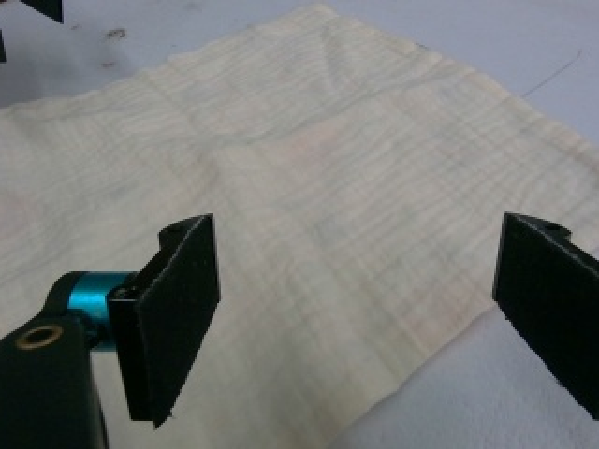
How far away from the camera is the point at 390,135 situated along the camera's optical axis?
0.224 metres

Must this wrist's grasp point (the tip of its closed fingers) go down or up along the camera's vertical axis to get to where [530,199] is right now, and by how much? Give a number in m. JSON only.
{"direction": "up", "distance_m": 0.020}

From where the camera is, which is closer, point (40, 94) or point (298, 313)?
point (298, 313)

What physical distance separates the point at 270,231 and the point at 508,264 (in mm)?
116

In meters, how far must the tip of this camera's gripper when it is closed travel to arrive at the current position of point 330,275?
0.062

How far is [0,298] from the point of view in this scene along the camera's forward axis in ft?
0.620

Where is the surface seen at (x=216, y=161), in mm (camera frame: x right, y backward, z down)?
(-46, -228, -35)

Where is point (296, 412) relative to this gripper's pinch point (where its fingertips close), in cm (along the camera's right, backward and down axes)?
(-1.4, -2.6, 5.6)

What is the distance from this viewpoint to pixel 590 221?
173 millimetres

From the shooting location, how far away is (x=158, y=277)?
76 mm

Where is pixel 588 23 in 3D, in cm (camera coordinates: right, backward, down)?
(20.0, -27.2, -13.9)

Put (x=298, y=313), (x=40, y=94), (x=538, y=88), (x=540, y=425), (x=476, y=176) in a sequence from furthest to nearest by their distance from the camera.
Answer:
(x=40, y=94)
(x=538, y=88)
(x=476, y=176)
(x=298, y=313)
(x=540, y=425)

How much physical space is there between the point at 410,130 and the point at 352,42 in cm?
10.6

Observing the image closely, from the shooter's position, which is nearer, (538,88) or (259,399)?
(259,399)

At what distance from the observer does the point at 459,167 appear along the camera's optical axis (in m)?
0.203

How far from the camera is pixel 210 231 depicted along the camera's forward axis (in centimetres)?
10.6

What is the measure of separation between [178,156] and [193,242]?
0.157m

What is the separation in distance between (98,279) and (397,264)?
0.123 metres

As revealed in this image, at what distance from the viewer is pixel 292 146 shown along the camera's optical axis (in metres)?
0.227

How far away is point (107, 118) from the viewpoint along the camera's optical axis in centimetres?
27.1

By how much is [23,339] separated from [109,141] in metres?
0.217

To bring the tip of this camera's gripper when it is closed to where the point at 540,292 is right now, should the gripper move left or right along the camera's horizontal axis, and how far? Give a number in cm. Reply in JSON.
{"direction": "right", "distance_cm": 3.8}

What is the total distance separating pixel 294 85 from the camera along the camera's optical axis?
10.51 inches

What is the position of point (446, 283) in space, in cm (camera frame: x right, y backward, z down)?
(6.0, -16.4, 2.4)

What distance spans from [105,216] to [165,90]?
11.4cm

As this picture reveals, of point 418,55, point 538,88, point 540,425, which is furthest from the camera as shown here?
point 418,55

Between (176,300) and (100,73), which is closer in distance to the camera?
(176,300)
